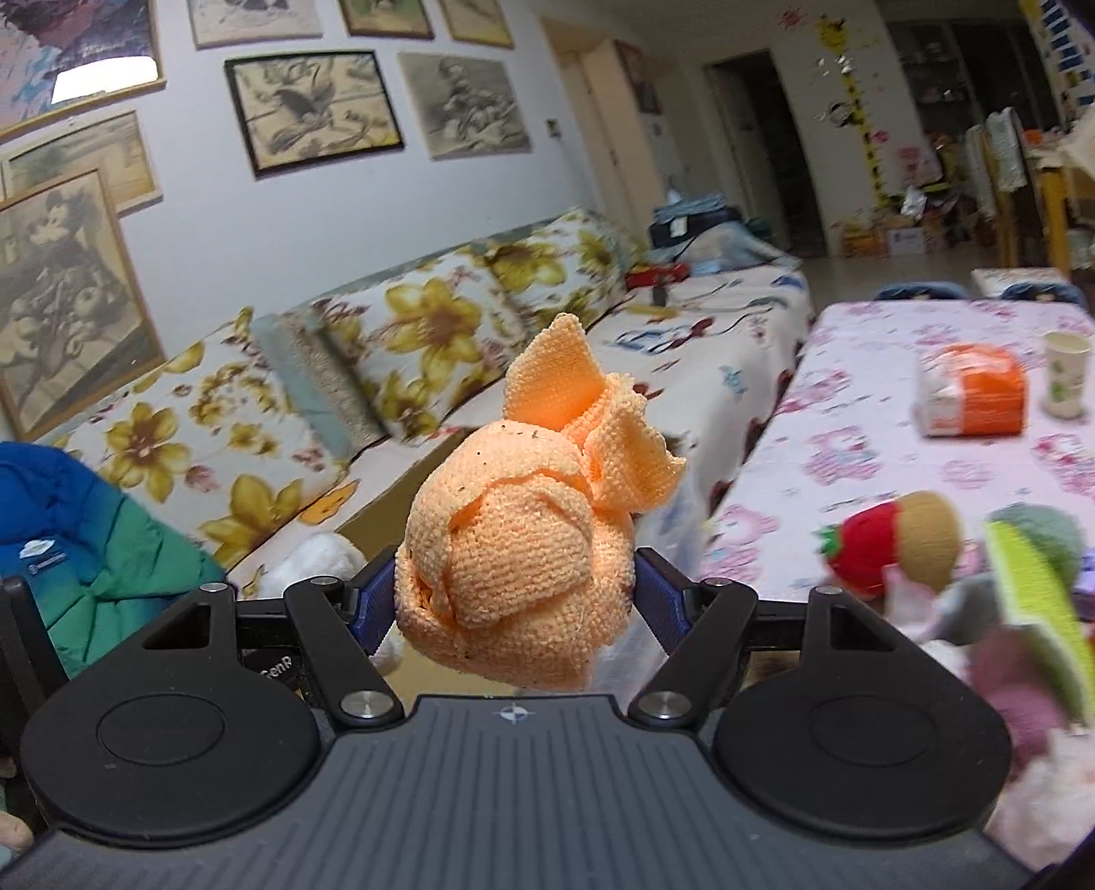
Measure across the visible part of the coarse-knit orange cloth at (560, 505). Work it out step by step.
Physical span: about 7.9 cm
Edges: (445, 665), (640, 395)
Span in the image = sqrt((640 - 445)^2 + (665 - 395)^2) = 333 px
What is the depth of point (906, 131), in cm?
200.4
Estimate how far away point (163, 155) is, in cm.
71.5
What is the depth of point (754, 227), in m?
1.411
